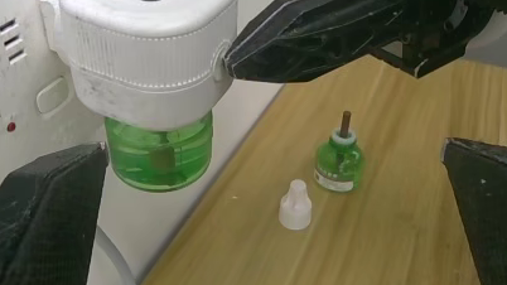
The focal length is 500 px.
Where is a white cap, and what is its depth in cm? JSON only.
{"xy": [297, 206], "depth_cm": 42.0}
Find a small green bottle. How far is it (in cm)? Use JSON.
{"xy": [339, 158], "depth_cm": 44.6}
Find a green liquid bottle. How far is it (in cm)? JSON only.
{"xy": [151, 160], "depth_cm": 18.0}
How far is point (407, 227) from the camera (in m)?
0.425
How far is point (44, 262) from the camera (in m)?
0.070
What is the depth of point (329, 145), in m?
0.455
